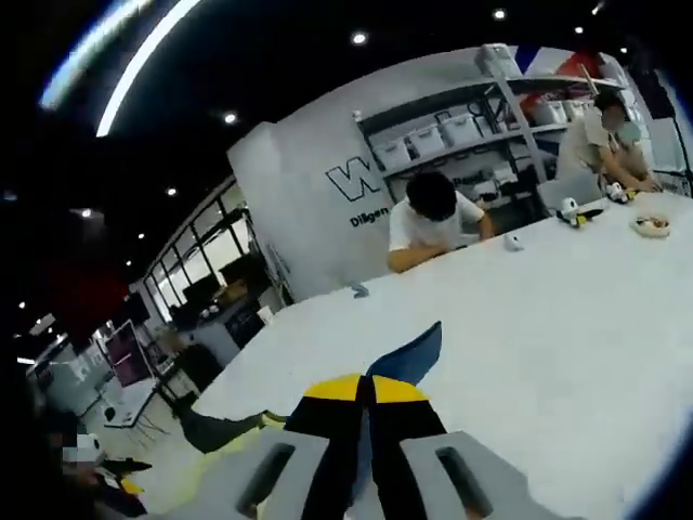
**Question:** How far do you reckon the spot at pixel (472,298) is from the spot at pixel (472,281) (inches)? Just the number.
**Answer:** 4.0

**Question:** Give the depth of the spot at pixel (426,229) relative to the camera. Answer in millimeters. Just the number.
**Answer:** 1033

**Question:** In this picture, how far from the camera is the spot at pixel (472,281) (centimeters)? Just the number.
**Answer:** 63.2

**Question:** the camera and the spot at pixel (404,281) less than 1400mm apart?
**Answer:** Yes.

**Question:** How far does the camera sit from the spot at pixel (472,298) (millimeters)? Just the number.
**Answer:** 549

